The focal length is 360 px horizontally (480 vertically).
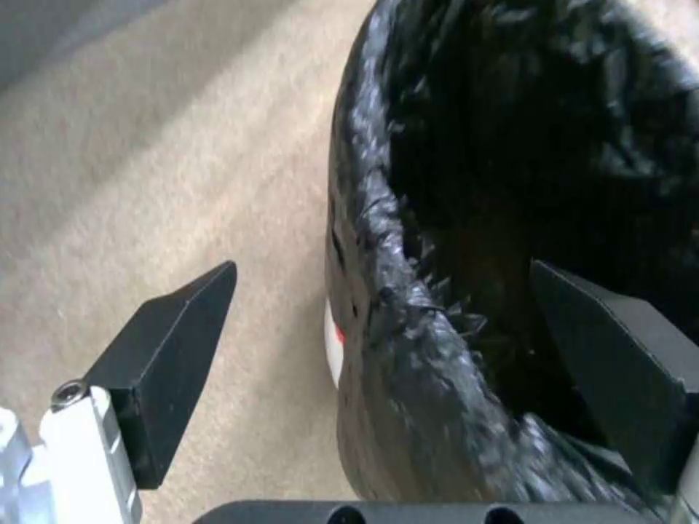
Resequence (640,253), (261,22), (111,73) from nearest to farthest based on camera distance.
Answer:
(640,253) < (111,73) < (261,22)

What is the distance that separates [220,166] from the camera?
0.440 m

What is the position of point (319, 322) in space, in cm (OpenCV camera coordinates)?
(-3.7, 4.9, 40.9)

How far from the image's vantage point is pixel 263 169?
451mm

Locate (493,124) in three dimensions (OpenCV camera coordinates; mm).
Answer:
(119, -89, 301)

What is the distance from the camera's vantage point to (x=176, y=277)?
38.9cm

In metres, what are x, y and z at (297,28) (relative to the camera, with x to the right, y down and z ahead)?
(-0.082, -0.268, 0.538)

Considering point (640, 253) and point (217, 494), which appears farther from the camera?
point (217, 494)

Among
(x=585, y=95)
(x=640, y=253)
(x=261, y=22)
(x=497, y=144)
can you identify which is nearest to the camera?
(x=640, y=253)

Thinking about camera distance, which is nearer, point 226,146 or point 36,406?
point 36,406

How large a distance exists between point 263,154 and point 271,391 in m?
0.223

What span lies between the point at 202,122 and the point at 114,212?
131 mm

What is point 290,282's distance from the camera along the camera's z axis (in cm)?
41.7

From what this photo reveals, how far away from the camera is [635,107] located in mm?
249

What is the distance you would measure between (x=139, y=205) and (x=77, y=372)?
14.3 centimetres

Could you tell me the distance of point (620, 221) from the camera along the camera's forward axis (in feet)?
0.738

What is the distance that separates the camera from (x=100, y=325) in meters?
0.358

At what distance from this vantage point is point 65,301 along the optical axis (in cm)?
35.8

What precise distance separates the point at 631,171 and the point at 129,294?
17.93 inches

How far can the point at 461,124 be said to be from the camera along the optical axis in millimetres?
307

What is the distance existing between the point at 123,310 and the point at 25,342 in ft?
0.278

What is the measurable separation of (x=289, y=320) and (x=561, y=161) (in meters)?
0.288

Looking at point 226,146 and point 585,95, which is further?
point 226,146
